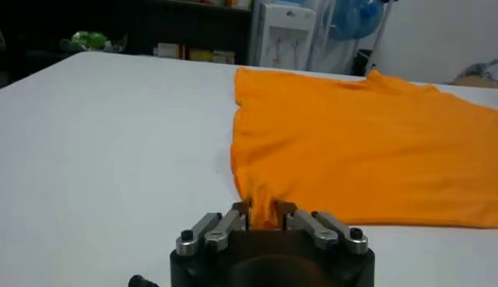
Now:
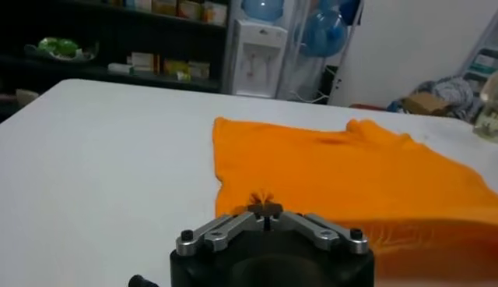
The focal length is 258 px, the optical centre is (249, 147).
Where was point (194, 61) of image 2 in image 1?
[218, 50]
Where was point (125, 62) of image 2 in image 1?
[152, 53]
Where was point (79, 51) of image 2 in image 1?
[108, 43]
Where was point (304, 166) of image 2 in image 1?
[340, 132]
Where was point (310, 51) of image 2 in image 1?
[340, 32]
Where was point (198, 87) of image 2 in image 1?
hidden
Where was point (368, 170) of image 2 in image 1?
[419, 138]
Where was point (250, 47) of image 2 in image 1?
[277, 30]
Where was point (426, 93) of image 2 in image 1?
[475, 76]
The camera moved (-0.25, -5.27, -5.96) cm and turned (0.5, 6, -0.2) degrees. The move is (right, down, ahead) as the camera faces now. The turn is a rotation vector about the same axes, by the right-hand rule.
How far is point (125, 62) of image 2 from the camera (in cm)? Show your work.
In image 1: (152, 53)
Lens distortion: small
Corrected for the turn = (152, 53) rotated by (-0.5, -6, 0.2) degrees = (121, 51)
Parallax in y = 51 - 62 = -11 px
Pixels from centre = 51 - 147 = -96 px
Depth = (focal length * move down - pixels from centre * move ahead) / parallax = (258 * (-5.27) - (-96) * (-5.96)) / (-11) = (-1359.66 - 572.16) / (-11) = -1931.82 / (-11) = 175.6 cm
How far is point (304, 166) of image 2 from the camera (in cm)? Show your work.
In image 1: (340, 132)
Lens distortion: small
Corrected for the turn = (340, 132) rotated by (-0.5, -6, 0.2) degrees = (311, 135)
Parallax in y = 135 - 166 = -31 px
Pixels from centre = 135 - 147 = -12 px
Depth = (focal length * move down - pixels from centre * move ahead) / parallax = (258 * (-5.27) - (-12) * (-5.96)) / (-31) = (-1359.66 - 71.52) / (-31) = -1431.18 / (-31) = 46.2 cm
